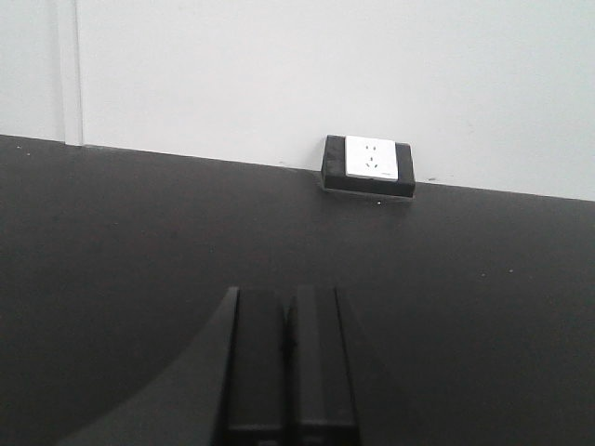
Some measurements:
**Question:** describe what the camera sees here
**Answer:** A dark gripper points out over a bare dark surface, with a white-faced power socket in a dark housing near the back edge and a white wall behind it.

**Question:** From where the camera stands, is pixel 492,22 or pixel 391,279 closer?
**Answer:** Pixel 391,279 sits closer.

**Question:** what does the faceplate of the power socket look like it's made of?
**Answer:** It looks like plastic.

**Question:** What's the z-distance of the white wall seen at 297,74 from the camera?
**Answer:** It's about 75.7 cm away.

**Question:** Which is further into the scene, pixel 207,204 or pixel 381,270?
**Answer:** I'd go with pixel 207,204.

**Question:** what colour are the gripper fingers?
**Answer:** The gripper fingers are black.

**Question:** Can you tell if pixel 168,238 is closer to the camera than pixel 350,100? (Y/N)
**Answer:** Y

